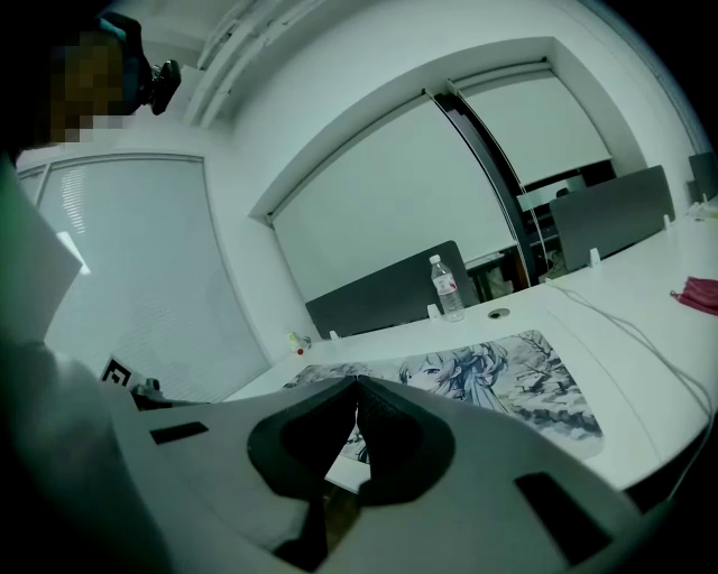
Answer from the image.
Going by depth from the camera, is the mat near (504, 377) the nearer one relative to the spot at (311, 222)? Yes
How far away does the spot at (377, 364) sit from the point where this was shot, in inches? Roughly 19.1 inches from the viewpoint.
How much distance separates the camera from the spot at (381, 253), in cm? The spot at (381, 253) sits about 84.0 centimetres away.
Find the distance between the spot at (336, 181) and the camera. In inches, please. I'd estimate 33.6 inches.
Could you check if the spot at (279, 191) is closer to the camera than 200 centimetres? Yes
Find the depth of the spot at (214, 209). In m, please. The depth is 0.851 metres.
